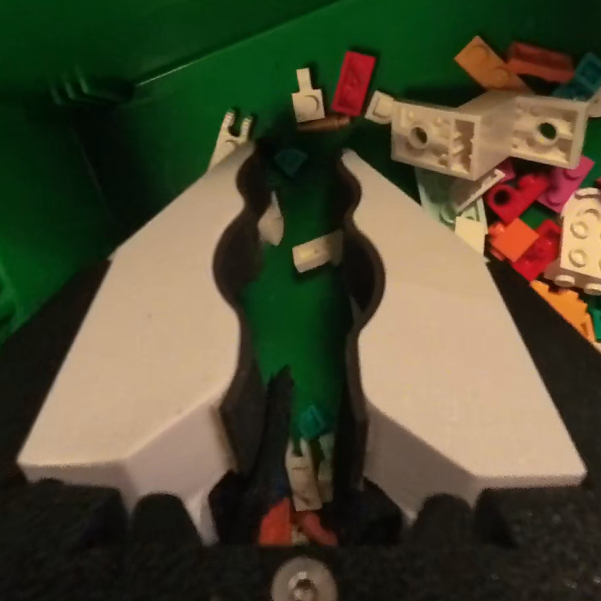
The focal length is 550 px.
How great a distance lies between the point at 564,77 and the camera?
13.3 cm

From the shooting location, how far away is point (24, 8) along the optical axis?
0.083m

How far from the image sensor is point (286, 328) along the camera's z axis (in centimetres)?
16.7

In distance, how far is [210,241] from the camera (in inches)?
3.88

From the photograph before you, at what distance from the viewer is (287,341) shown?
6.65 inches

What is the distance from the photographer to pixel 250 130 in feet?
0.481

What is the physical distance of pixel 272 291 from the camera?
0.164 m

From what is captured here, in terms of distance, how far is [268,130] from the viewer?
0.149 metres
